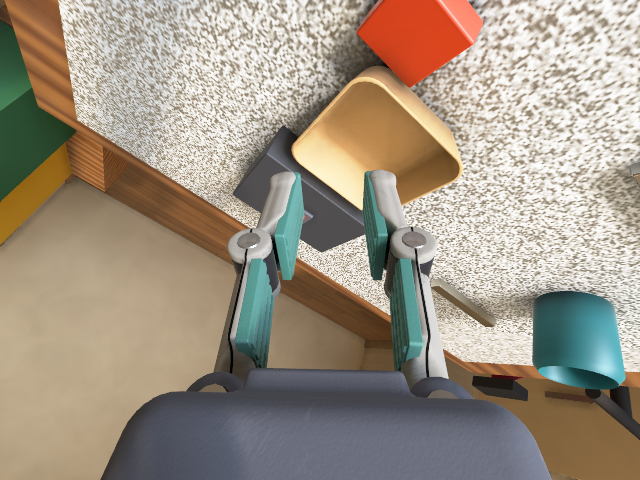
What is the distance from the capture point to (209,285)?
2961mm

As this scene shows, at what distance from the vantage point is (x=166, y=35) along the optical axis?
0.311m

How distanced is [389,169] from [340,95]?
0.128 m

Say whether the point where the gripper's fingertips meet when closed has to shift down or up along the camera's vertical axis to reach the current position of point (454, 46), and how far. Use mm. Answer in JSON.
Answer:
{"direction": "up", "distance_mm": 116}

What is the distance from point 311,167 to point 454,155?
145 mm

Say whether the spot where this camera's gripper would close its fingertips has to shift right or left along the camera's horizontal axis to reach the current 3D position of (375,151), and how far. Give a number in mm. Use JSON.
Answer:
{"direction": "right", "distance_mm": 55}

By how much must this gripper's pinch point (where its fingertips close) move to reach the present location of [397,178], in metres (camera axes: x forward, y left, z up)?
(0.219, -0.083, 0.058)

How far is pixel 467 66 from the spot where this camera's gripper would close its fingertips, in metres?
0.198

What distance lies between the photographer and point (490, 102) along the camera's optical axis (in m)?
0.260

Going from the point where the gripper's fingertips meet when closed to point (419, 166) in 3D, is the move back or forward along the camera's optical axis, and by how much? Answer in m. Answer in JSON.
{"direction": "forward", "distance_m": 0.194}

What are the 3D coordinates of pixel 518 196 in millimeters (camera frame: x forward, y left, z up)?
(330, -211, 46)

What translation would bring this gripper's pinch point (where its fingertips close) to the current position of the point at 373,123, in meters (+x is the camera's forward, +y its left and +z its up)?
(0.176, -0.048, 0.105)

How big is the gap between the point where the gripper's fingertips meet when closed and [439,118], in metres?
0.210

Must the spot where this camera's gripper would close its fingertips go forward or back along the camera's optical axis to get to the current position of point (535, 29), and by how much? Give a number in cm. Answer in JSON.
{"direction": "forward", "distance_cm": 7.5}

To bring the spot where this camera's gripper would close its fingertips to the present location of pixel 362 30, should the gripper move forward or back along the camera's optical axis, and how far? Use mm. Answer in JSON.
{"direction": "forward", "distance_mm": 90}

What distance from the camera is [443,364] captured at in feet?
0.259

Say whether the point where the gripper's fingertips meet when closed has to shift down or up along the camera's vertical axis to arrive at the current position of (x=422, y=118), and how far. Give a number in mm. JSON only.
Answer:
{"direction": "up", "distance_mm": 86}

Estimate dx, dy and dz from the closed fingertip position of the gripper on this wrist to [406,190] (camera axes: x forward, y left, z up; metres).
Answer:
(0.199, -0.088, 0.041)

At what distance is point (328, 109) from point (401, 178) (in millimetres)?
126

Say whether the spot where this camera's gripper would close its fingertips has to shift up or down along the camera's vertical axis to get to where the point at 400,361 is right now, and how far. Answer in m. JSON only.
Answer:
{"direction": "down", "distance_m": 0.044}
